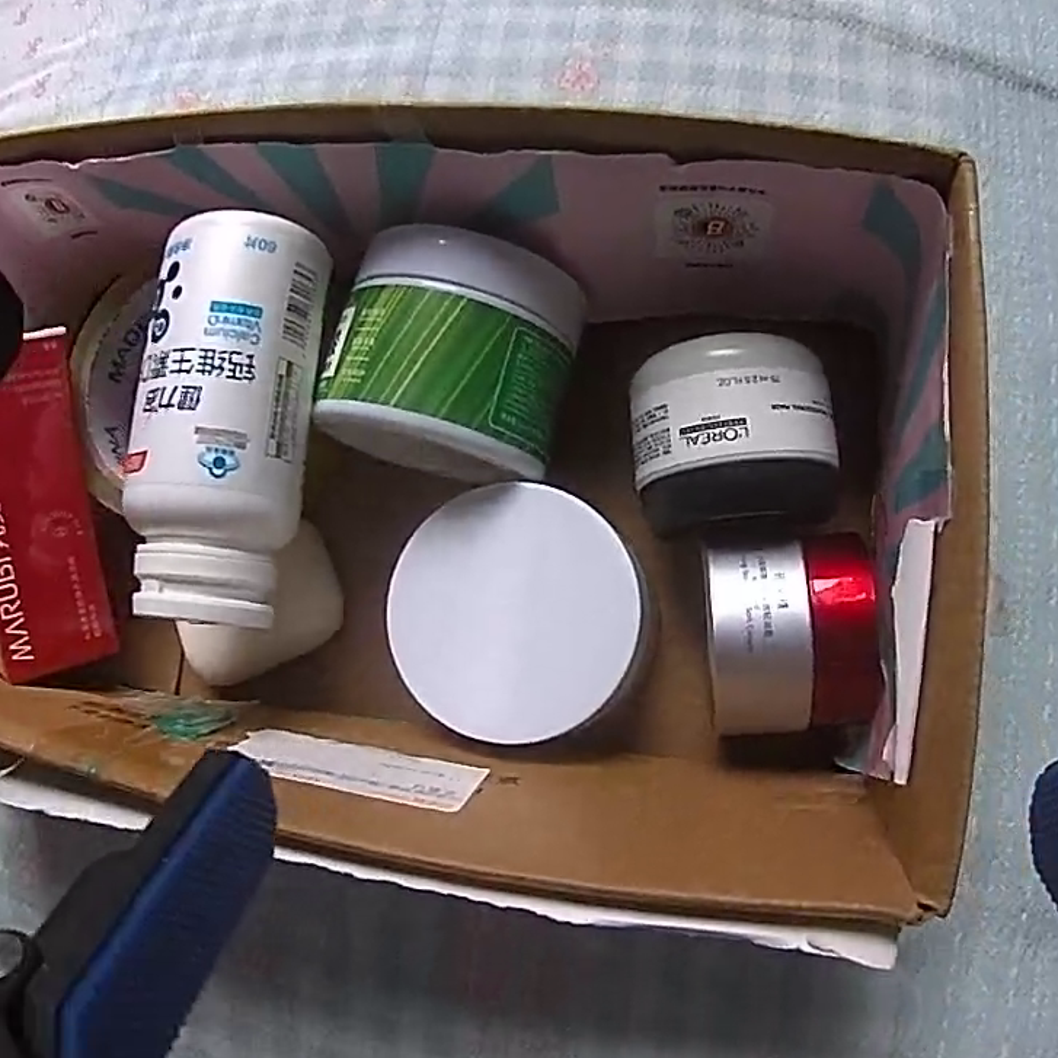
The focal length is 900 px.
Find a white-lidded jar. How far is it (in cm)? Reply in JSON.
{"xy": [517, 613], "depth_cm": 22.5}
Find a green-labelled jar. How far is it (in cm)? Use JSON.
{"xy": [451, 358], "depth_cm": 21.7}
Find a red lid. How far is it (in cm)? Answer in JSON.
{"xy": [846, 633], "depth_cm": 20.9}
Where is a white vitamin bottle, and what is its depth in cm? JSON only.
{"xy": [233, 416], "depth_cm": 19.9}
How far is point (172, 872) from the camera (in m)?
0.08
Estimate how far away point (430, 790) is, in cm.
19.4
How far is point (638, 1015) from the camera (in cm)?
23.9
